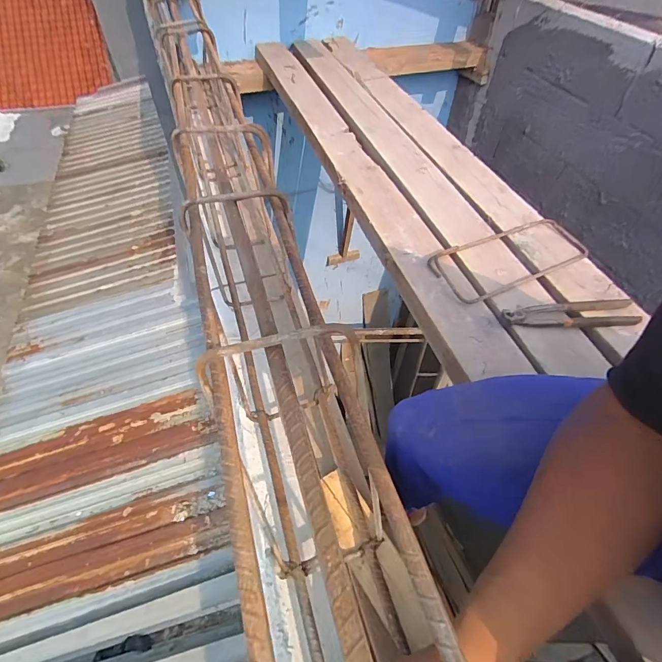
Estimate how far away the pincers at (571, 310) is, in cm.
65.0
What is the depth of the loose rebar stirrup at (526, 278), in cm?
74.1
